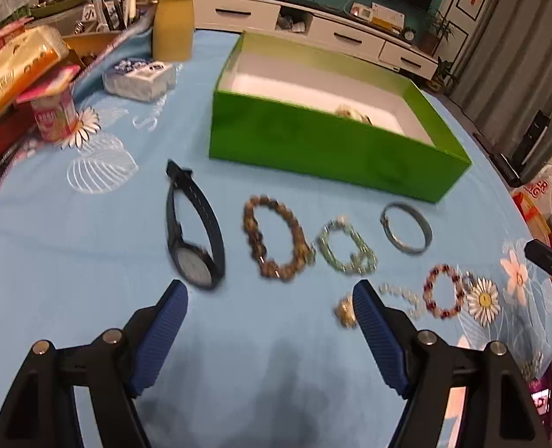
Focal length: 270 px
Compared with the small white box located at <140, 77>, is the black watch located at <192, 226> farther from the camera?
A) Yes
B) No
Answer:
B
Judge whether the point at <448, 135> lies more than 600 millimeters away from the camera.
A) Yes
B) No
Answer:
B
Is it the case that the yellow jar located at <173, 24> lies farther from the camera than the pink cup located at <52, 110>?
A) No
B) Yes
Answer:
B
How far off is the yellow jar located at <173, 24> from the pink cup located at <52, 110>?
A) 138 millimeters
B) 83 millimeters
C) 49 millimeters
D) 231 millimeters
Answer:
D
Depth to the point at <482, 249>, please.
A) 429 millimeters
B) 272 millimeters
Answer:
B
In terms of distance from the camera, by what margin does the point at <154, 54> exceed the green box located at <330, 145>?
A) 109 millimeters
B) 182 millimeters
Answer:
A
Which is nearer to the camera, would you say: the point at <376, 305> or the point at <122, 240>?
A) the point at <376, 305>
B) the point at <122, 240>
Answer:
A
